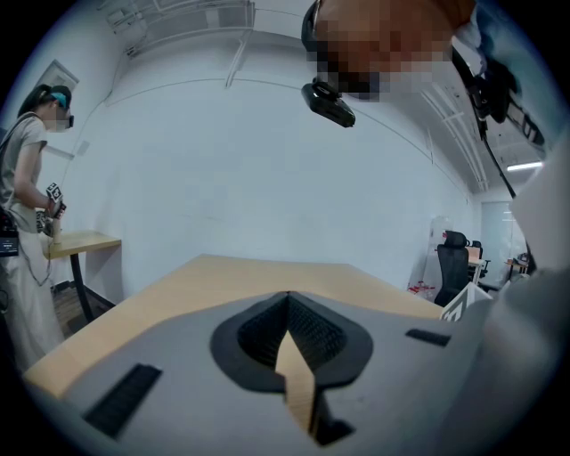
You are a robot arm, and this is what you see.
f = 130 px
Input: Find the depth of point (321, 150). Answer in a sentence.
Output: The image puts point (321, 150) at a depth of 818 millimeters.
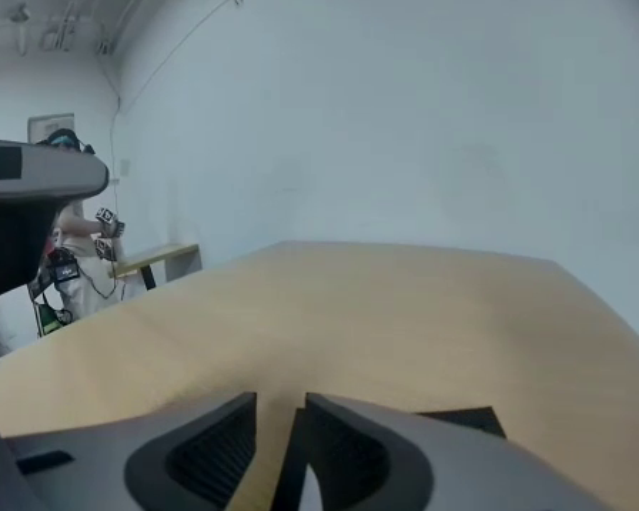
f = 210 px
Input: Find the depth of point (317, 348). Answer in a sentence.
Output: The image puts point (317, 348) at a depth of 230 millimeters.
